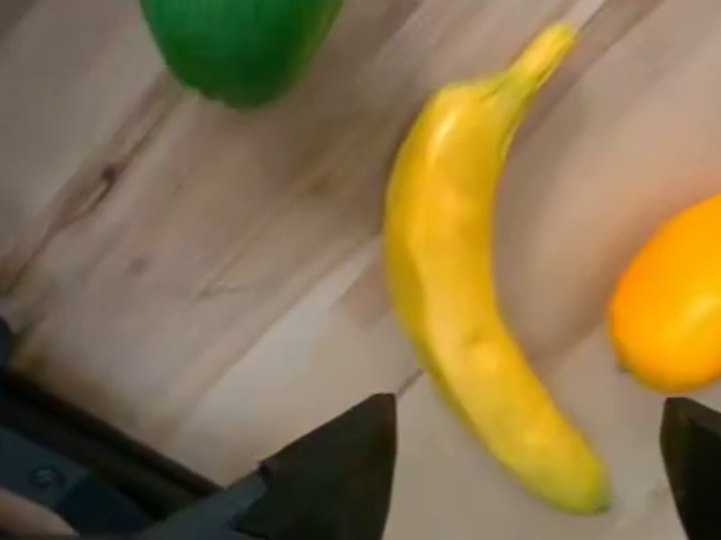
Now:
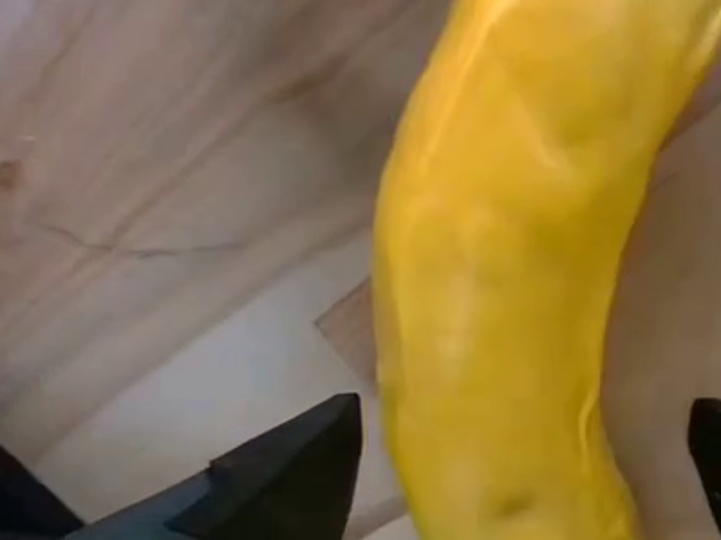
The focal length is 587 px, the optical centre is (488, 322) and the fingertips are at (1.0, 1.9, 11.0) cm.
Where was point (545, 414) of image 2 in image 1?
[479, 307]
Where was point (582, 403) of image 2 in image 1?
[491, 302]
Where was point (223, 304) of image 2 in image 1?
[279, 309]
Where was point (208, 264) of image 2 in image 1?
[268, 289]
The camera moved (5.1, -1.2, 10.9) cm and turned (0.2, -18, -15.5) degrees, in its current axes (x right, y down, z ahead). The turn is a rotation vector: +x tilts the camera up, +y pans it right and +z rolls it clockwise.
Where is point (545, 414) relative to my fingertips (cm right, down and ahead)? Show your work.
Same point in image 1: (479, 307)
Lens distortion: small
Corrected for the turn = (479, 307) rotated by (-0.2, 18, 15.5) degrees = (671, 332)
Parallax in x = 671 - 545 = 126 px
Pixels from centre = 671 - 488 = 183 px
Depth = (focal length * move right - pixels from centre * move ahead) / parallax = (587 * 5.1 - 183 * 10.9) / 126 = (2993.7 - 1994.7) / 126 = 999 / 126 = 7.9 cm
Right of the camera = (x - centre x) * depth / focal length = (545 - 488) * 7.9 / 587 = 0.8 cm
Down from the camera = (y - centre y) * depth / focal length = (414 - 322) * 7.9 / 587 = 1.2 cm
From the fingertips = (right, down, depth) - fingertips = (0.8, 1.2, 7.9) - (1.0, 1.9, 11.0) = (-0.2, -0.7, -3.1) cm
Between the fingers? maybe
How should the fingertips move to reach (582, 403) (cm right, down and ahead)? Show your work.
Same point in image 1: (491, 302)
Lens distortion: small
Corrected for the turn = (491, 302) rotated by (-0.2, 18, 15.5) degrees = (685, 331)
Parallax in x = 685 - 582 = 103 px
Pixels from centre = 685 - 488 = 197 px
Depth = (focal length * move right - pixels from centre * move ahead) / parallax = (587 * 5.1 - 197 * 10.9) / 103 = (2993.7 - 2147.3) / 103 = 846.4 / 103 = 8.2 cm
Right of the camera = (x - centre x) * depth / focal length = (582 - 488) * 8.2 / 587 = 1.3 cm
Down from the camera = (y - centre y) * depth / focal length = (403 - 322) * 8.2 / 587 = 1.1 cm
From the fingertips = (right, down, depth) - fingertips = (1.3, 1.1, 8.2) - (1.0, 1.9, 11.0) = (0.3, -0.8, -2.8) cm
Between the fingers? maybe
